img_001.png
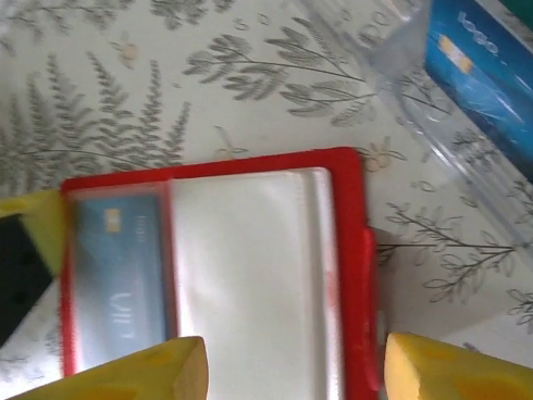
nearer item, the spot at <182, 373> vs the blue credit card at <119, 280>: spot at <182, 373>
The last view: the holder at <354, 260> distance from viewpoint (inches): 5.9
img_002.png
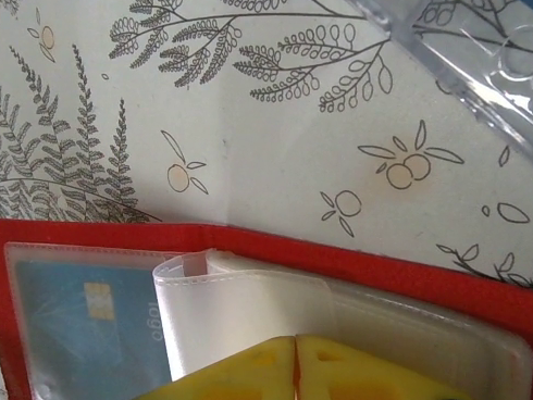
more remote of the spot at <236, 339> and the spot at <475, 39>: spot at <236, 339>
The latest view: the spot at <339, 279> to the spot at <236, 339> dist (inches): 1.2
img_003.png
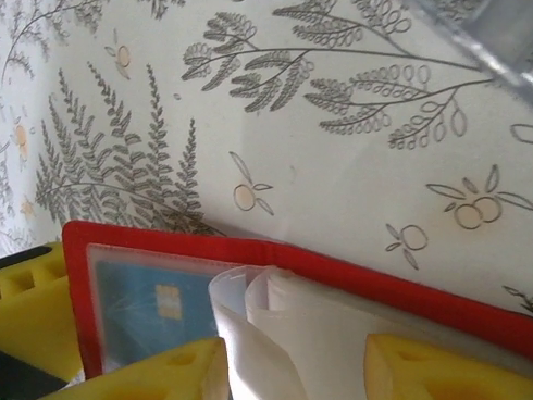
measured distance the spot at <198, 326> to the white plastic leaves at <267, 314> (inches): 1.1
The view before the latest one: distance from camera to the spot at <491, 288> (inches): 2.8
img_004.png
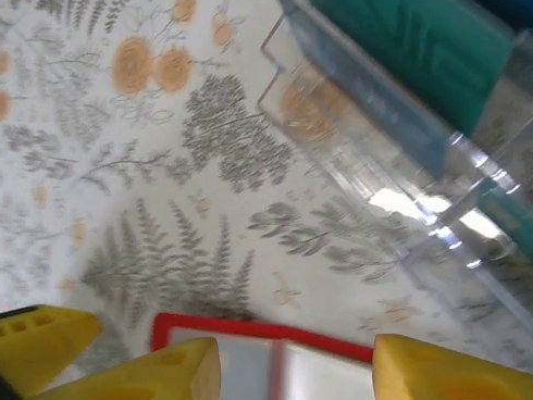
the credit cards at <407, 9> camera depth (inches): 4.4
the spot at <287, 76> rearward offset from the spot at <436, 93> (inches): 3.8
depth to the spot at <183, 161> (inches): 10.7
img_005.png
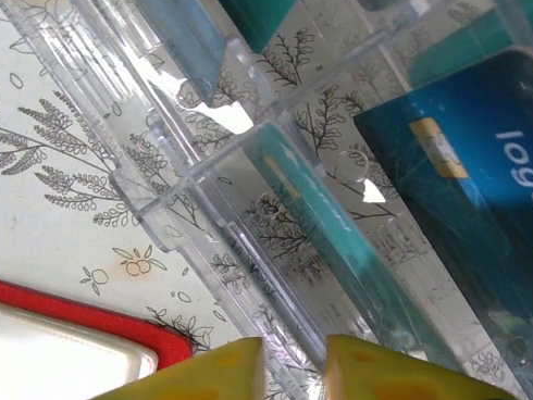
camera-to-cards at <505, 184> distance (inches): 2.1
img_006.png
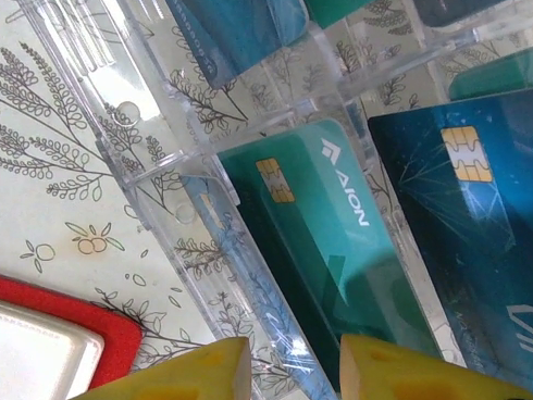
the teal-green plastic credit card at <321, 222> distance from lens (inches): 3.5
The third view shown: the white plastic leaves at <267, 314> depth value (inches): 4.4
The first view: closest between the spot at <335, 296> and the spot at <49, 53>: spot at <335, 296>
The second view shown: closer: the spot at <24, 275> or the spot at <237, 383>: spot at <237, 383>
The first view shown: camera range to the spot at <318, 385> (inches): 6.2
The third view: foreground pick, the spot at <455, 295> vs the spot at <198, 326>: spot at <455, 295>
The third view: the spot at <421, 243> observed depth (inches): 3.5
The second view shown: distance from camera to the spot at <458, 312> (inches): 3.0
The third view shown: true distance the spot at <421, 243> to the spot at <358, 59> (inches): 1.6
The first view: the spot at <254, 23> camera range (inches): 6.7
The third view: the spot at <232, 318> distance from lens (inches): 4.6
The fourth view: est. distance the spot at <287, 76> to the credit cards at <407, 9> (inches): 4.7
